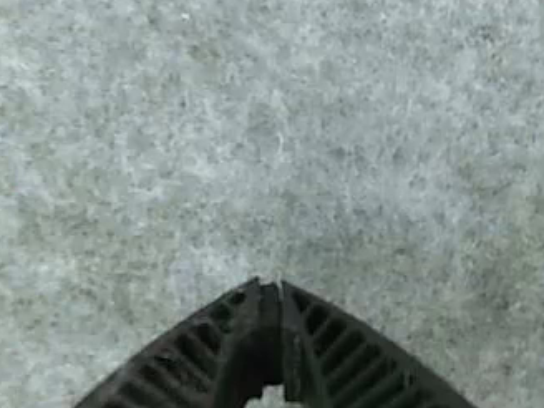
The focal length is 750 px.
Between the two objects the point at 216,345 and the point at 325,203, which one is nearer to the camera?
the point at 216,345

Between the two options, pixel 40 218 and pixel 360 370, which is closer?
pixel 360 370

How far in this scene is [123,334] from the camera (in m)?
0.14

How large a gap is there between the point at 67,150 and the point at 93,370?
4.1 centimetres

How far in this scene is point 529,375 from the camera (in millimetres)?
137

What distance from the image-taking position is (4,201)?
146 mm

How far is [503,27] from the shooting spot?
0.14m

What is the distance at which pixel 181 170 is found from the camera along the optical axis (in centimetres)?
14.4

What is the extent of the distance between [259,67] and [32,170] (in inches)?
1.83

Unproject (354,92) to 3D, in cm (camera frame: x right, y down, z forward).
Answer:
(1.6, -2.1, 14.2)

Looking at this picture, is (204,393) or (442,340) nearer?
(204,393)

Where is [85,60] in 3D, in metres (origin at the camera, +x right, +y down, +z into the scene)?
(-0.035, -0.027, 0.147)

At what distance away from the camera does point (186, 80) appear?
14.5cm

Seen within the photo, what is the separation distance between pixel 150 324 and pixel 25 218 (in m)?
0.03

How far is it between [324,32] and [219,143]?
0.096 ft

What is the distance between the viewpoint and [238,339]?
11.5 centimetres

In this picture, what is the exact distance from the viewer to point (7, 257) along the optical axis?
14.5cm

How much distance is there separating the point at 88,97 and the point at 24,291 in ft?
0.12

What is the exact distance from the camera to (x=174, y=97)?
14.5 cm

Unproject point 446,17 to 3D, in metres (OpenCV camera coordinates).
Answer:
(0.034, -0.036, 0.142)
